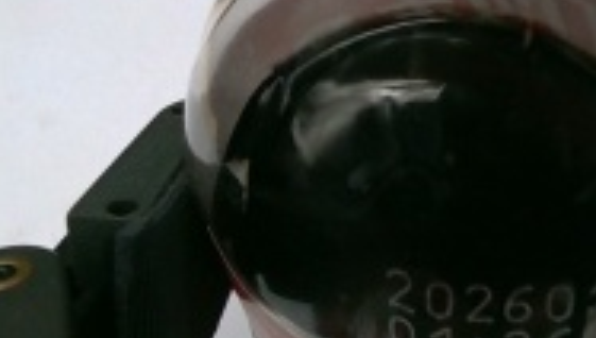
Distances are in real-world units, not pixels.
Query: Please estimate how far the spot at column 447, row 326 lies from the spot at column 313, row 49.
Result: 0.030 m
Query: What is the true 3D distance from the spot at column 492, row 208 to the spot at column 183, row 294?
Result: 0.040 m
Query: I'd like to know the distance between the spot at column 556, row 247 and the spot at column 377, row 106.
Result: 0.021 m
